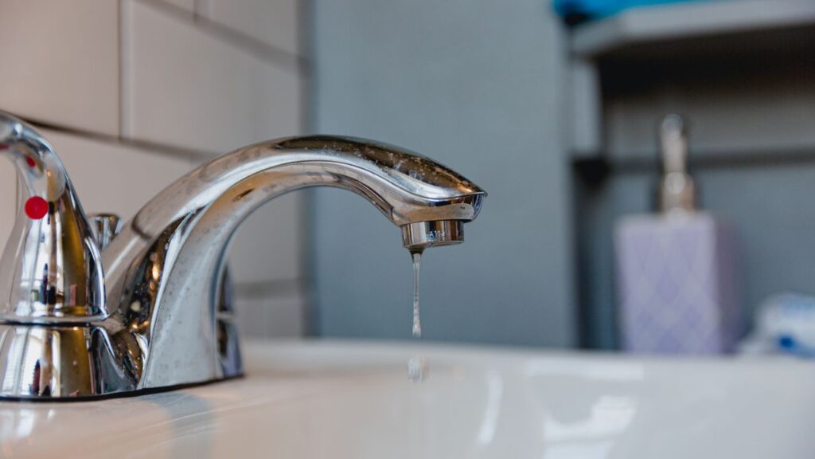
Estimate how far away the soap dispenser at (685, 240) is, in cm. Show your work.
Edge pixels: (667, 115), (685, 354)
Actual size: about 19.1 cm
Size in the image = sqrt((685 - 667)^2 + (354 - 115)^2) = 240 px
Focal length: about 800 px
Distance from the camera = focal length * actual size / size in the image = 800 * 19.1 / 240 = 63.7 cm
